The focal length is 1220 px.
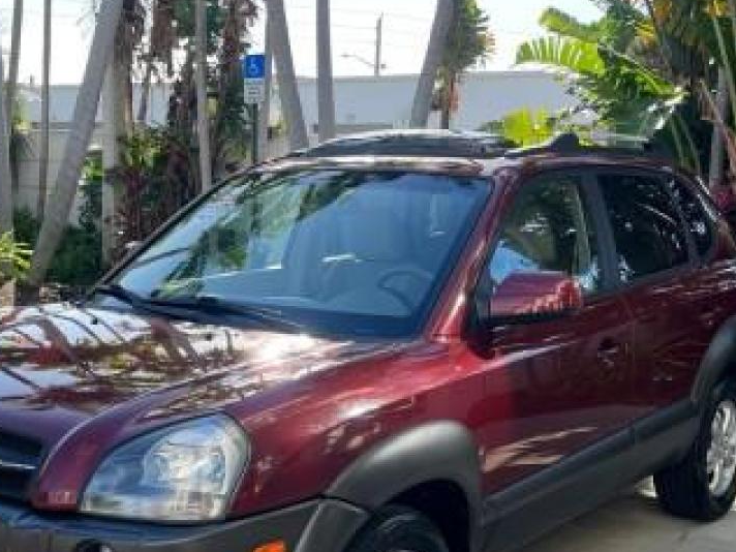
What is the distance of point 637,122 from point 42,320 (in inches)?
301

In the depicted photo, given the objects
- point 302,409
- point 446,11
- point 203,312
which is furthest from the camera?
point 446,11

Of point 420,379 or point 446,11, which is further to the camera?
point 446,11

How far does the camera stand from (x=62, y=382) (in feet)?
11.4

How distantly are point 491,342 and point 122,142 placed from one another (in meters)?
11.9

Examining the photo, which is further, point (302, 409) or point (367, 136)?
point (367, 136)

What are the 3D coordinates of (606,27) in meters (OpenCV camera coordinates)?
(2.22, -2.31, 11.83)

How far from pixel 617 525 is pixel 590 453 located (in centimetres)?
126

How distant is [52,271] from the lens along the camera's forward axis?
14642 mm

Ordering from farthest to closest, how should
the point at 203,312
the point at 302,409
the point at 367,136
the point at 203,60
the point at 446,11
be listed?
the point at 203,60, the point at 446,11, the point at 367,136, the point at 203,312, the point at 302,409

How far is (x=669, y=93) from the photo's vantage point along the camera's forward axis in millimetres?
11260

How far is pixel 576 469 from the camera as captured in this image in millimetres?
4474

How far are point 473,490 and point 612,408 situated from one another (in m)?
1.08

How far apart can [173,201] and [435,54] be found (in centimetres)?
484

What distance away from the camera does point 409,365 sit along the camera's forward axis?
3.71 m

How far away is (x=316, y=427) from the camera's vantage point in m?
3.32

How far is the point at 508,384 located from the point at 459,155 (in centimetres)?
99

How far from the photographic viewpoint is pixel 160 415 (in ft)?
10.6

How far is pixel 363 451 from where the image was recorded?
134 inches

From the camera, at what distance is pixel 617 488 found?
4.87 m

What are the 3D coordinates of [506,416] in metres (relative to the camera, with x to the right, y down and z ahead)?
(0.45, 0.46, 4.03)

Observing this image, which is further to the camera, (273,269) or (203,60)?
(203,60)

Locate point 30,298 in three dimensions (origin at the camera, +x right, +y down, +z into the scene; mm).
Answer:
(-3560, 231, 12754)
